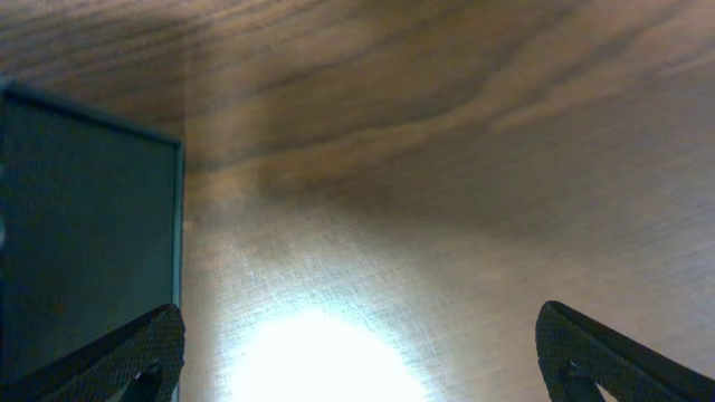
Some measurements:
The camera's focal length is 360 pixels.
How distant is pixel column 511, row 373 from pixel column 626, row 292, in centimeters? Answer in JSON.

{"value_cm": 6.1}

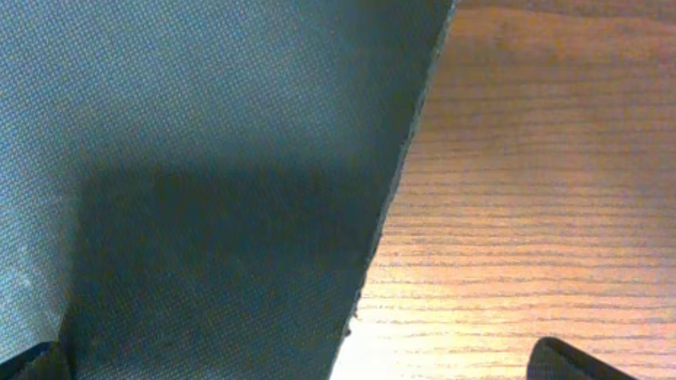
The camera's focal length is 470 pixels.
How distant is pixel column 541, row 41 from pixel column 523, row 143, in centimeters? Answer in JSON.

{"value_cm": 3.8}

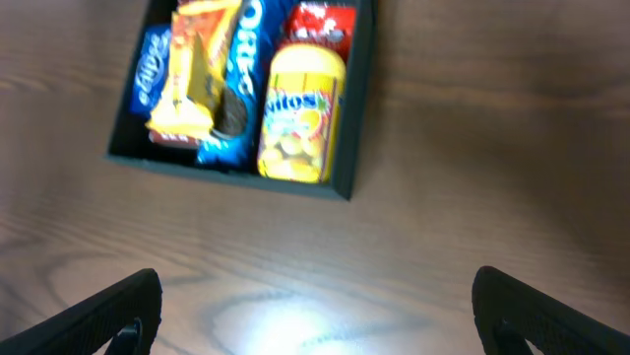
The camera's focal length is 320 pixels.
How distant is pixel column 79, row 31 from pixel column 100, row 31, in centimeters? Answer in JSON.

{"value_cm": 3.6}

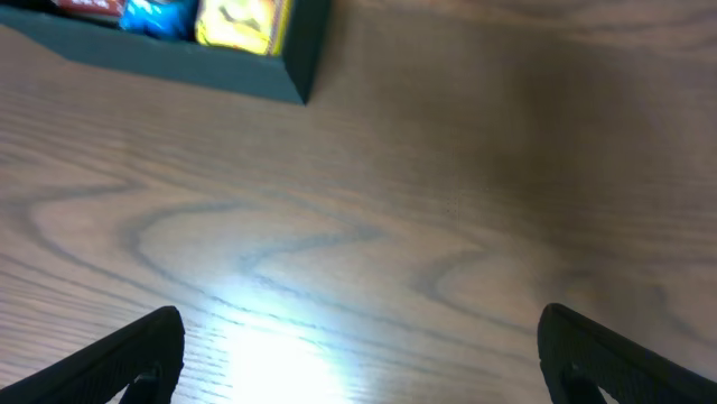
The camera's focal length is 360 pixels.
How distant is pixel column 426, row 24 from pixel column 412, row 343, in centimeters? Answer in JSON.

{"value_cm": 25.2}

